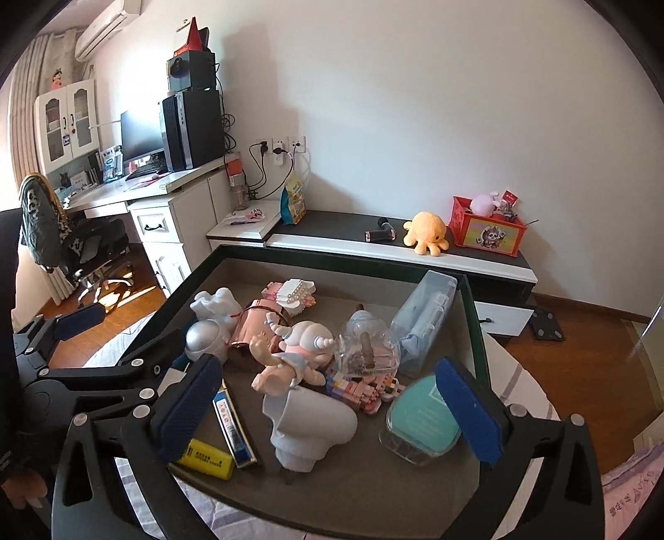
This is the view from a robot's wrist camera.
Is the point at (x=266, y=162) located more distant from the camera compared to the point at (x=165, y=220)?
Yes

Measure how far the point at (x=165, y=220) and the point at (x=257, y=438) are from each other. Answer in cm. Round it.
98cm

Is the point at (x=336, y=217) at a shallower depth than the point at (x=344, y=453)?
No

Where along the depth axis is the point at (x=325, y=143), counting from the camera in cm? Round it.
106cm

